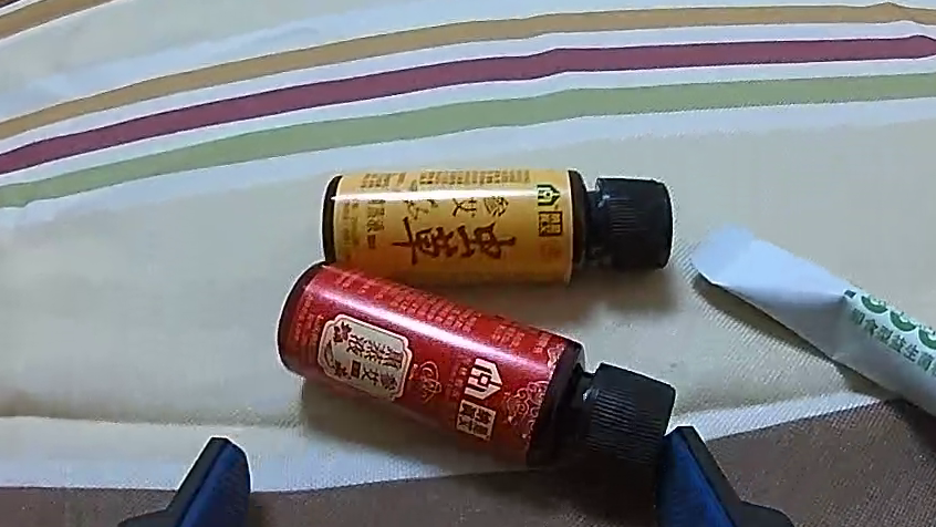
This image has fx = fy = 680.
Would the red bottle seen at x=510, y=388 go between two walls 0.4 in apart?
no

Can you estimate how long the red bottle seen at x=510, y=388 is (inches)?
I'd guess 2.9 in.

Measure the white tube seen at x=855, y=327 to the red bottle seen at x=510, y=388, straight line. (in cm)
About 7.2 cm apart.

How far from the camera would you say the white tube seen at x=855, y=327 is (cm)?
Roughly 11.9 cm from the viewpoint.

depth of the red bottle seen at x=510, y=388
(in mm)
Approximately 112 mm.

